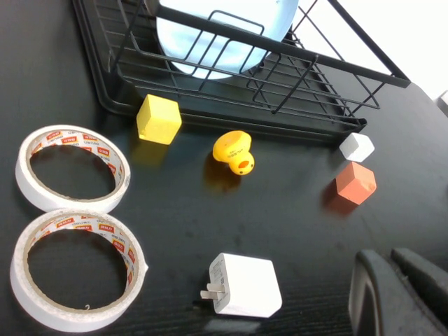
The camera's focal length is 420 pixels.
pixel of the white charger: [245, 285]
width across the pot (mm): No pot in this image.
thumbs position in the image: Thumbs not found.
